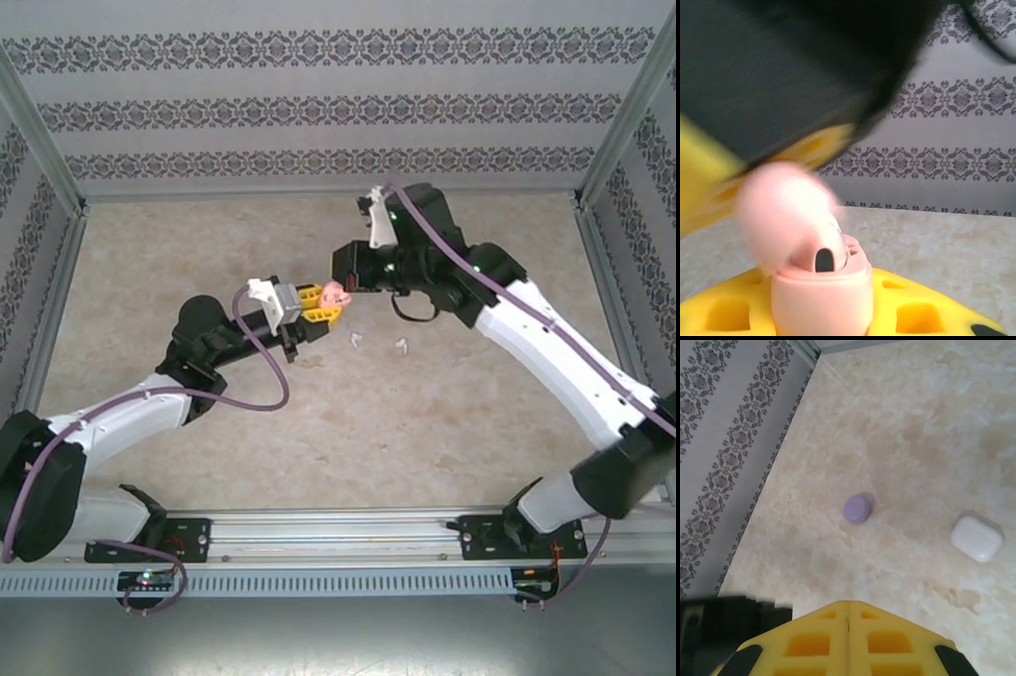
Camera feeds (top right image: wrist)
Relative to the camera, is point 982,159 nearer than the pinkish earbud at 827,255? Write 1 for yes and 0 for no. 0
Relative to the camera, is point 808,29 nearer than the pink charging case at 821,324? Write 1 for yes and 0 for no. 0
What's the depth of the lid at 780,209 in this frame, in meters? The depth is 0.068 m.
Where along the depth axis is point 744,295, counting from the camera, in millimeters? I'd estimate 72 mm.
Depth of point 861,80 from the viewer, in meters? It's 0.080 m away.
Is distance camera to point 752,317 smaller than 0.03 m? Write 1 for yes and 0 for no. 0
